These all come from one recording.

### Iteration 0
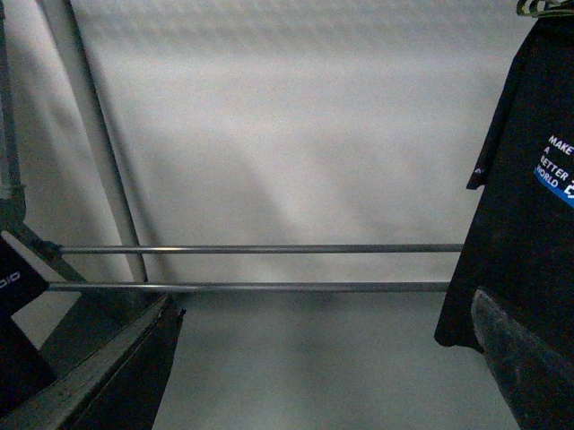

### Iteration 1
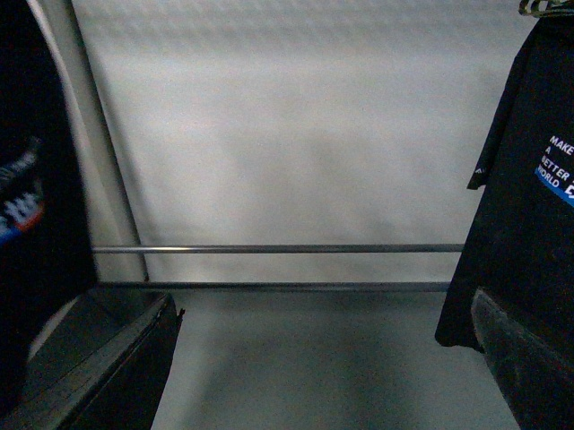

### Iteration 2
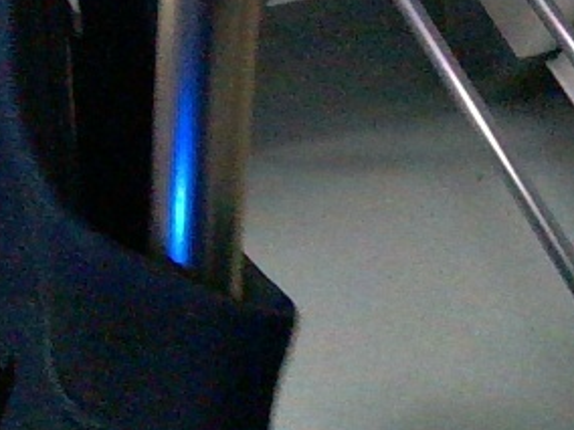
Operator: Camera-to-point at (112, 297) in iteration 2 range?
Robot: It's roughly 8.7 centimeters from the lens.
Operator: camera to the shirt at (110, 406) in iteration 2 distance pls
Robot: Roughly 9.2 centimeters from the viewpoint.
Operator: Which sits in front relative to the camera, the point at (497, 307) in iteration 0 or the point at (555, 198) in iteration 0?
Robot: Going with the point at (497, 307) in iteration 0.
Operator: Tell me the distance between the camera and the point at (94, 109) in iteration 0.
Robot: Somewhere near 113.9 centimeters.
